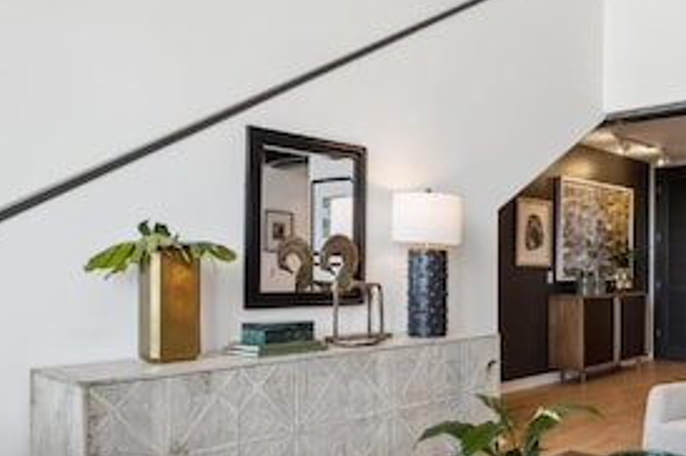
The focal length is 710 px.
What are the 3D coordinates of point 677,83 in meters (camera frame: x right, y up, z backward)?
(2.35, 1.03, -4.65)

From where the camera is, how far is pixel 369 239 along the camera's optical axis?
412 cm

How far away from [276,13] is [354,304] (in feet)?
5.21

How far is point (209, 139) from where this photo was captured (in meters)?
3.55

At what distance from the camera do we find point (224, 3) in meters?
3.76

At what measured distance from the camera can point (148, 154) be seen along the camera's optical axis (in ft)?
11.1

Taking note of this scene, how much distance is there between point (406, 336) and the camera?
3.94m

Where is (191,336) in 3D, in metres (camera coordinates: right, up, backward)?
(-0.60, -0.47, -3.16)

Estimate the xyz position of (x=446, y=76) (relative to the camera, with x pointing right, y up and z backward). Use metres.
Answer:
(0.67, 0.93, -4.39)

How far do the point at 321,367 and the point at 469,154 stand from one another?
6.21 feet

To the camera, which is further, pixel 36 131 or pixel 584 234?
pixel 584 234

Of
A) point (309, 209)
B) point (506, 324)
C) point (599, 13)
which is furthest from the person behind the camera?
point (506, 324)

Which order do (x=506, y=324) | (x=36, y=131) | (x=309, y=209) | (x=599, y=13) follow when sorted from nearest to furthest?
(x=36, y=131)
(x=309, y=209)
(x=599, y=13)
(x=506, y=324)

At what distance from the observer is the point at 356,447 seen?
329cm

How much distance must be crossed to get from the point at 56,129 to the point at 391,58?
1.81m

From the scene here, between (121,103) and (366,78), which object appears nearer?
(121,103)

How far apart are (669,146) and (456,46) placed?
3528mm

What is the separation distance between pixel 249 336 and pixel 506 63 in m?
2.53

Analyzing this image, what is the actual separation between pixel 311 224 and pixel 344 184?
288 mm

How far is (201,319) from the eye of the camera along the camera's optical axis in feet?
11.4

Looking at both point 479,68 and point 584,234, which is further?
point 584,234

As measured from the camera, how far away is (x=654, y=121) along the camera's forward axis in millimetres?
5259

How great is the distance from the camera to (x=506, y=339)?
21.1 ft
